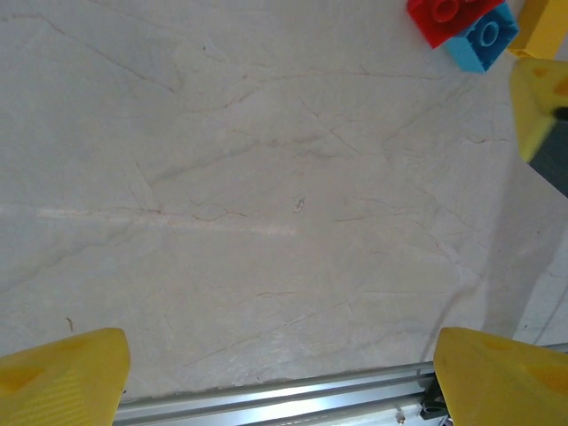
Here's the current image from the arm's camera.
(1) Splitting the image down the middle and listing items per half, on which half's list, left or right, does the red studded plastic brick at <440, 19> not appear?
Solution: left
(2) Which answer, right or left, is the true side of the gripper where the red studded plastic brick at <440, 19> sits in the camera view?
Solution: right
